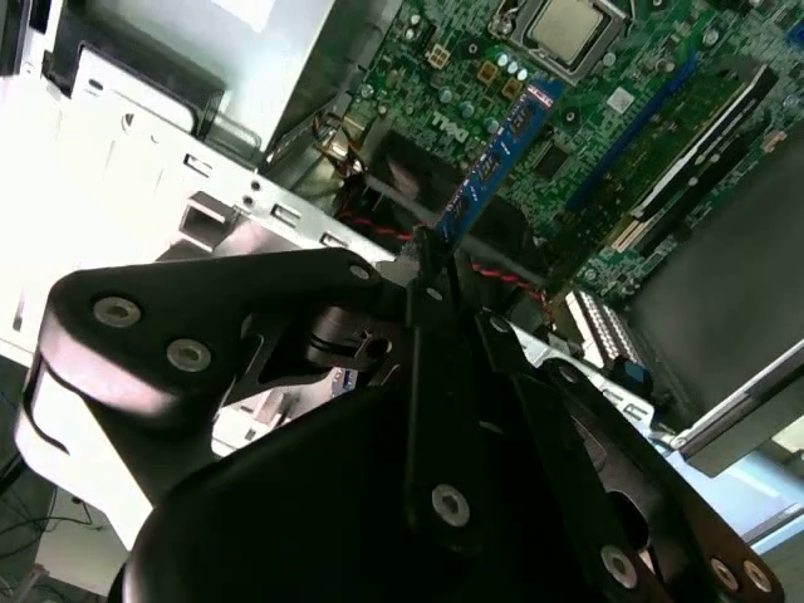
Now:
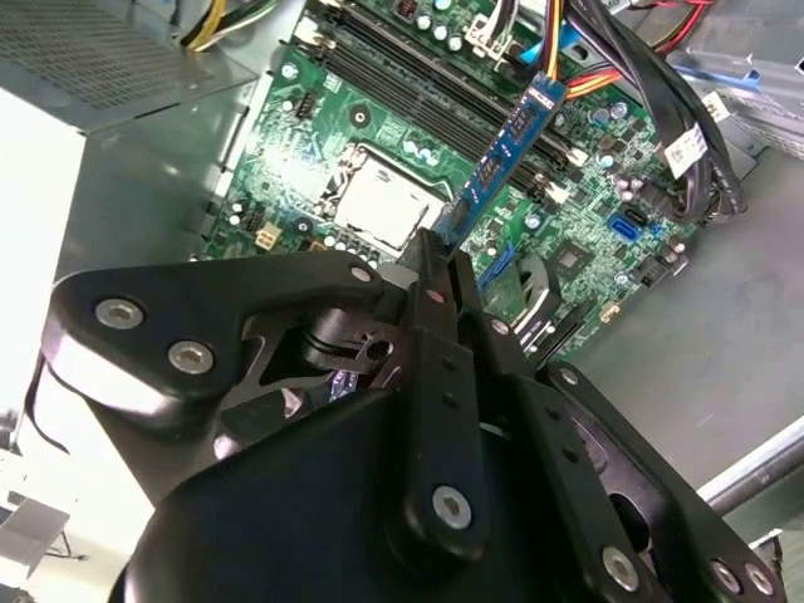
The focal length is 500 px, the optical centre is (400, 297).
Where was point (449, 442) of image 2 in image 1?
on the gripper
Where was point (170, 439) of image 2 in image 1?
on the gripper
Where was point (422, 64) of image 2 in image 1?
out of view
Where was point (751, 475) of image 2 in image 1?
out of view
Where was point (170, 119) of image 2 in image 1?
out of view
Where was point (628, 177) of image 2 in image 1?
out of view
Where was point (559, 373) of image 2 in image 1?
on the gripper
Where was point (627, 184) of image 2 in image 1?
out of view
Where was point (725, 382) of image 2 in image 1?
out of view
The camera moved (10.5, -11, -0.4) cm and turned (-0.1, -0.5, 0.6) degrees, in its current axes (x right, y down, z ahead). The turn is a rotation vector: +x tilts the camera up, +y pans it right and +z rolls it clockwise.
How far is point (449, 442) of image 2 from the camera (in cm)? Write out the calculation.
Match in image 1: it moves with the camera, so can't triangulate
Depth ≈ 7.7 cm
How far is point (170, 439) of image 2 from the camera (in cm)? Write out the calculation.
Match in image 1: it moves with the camera, so can't triangulate
Depth ≈ 7.3 cm
